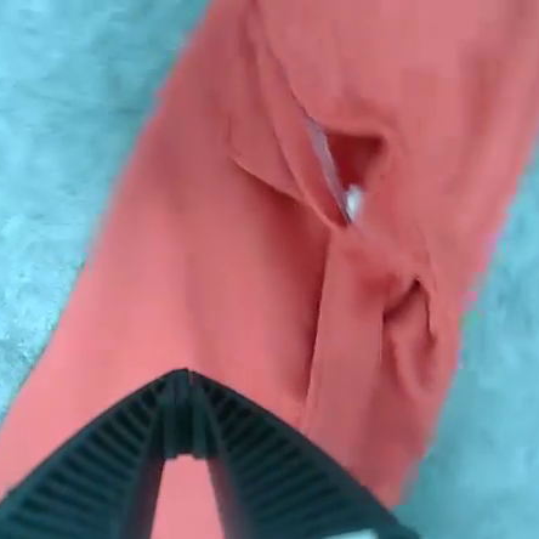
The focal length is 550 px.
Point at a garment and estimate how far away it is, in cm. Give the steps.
Location: (237, 267)
Opposite edges: (114, 196), (454, 362)
Apparent size = √((454 − 114)² + (362 − 196)²) = 378 px
True size ≈ 13.9 cm
Distance from the camera = focal length × true size / apparent size = 550 × 13.9 / 378 = 20.2 cm
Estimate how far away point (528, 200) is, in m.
0.188
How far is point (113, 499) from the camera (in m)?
0.088
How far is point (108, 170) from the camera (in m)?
0.205
